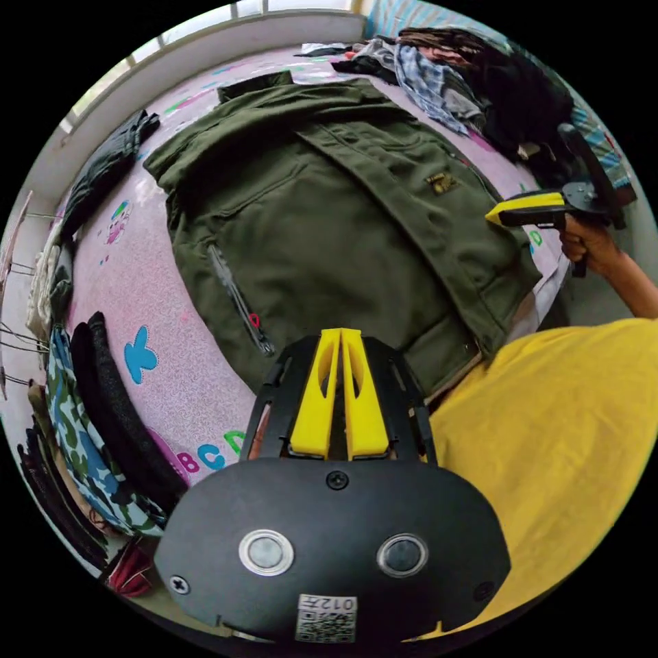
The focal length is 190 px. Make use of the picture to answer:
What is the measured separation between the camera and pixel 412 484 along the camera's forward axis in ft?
0.14

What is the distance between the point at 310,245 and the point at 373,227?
0.261ft

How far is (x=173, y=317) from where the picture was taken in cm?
21.7

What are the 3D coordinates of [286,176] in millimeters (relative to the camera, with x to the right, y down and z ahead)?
(-62, -217, 207)

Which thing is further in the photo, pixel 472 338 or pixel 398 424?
pixel 472 338

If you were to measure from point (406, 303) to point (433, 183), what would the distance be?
211 millimetres

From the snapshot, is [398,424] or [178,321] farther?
[178,321]

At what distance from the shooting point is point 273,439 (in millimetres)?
63

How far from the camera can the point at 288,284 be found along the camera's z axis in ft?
0.67

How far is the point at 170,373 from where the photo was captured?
0.703 feet

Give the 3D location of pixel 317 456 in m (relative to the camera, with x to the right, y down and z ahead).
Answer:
(-0.005, 0.044, 0.061)

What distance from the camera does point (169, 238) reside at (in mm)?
220

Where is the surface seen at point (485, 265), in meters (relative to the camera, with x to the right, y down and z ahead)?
(0.208, -0.093, 0.198)

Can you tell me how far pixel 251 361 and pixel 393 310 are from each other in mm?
158

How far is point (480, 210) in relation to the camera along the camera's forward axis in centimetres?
20.6

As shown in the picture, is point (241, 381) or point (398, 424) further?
point (241, 381)

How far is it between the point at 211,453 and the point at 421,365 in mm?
302

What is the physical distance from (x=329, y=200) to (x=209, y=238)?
0.542ft

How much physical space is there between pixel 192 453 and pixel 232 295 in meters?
0.24

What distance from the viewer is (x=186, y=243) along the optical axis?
19.3 centimetres

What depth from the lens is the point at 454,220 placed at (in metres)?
0.21
